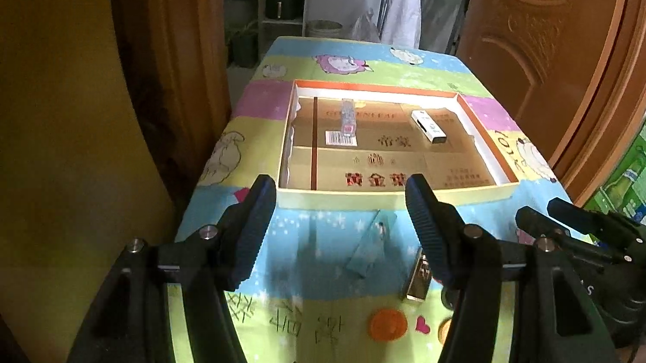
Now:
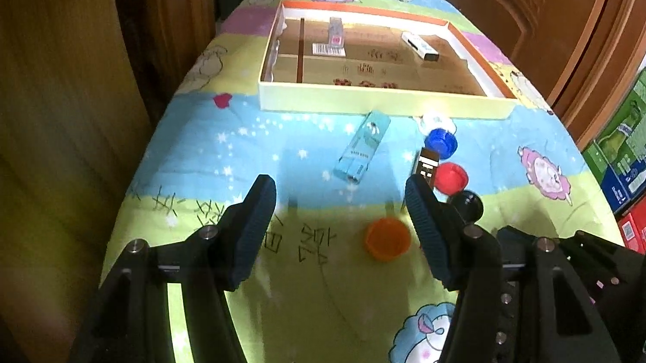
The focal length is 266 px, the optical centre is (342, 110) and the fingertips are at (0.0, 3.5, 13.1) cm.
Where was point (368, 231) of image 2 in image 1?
[372, 319]
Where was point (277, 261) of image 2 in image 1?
[298, 343]
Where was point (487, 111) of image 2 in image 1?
[489, 196]
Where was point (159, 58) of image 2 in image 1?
[178, 149]
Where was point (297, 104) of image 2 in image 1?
[312, 205]
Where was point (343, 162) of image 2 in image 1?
[352, 262]
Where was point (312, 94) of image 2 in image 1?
[326, 198]
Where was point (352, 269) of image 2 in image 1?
[358, 349]
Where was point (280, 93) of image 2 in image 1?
[297, 197]
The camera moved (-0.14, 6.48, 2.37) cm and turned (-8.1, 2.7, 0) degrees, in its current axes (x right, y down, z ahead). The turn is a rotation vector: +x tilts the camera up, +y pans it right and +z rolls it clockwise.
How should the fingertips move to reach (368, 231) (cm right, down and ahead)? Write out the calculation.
Match in image 1: (372, 319)
Lens distortion: too large to triangulate
Depth by eye ~ 16.1 cm
Right of the camera ~ 1.7 cm
Down from the camera ~ 8.0 cm
Offset = (right, down, depth) - fingertips = (1.7, 8.0, 16.1) - (0.0, 3.5, 13.1) = (1.7, 4.5, 3.0) cm
Between the fingers? no
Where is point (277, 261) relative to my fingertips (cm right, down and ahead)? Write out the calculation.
Match in image 1: (298, 343)
Lens distortion: too large to triangulate
Depth by eye ~ 14.4 cm
Right of the camera ~ -4.1 cm
Down from the camera ~ 9.5 cm
Offset = (right, down, depth) - fingertips = (-4.1, 9.5, 14.4) - (0.0, 3.5, 13.1) = (-4.1, 6.0, 1.3) cm
Between the fingers? no
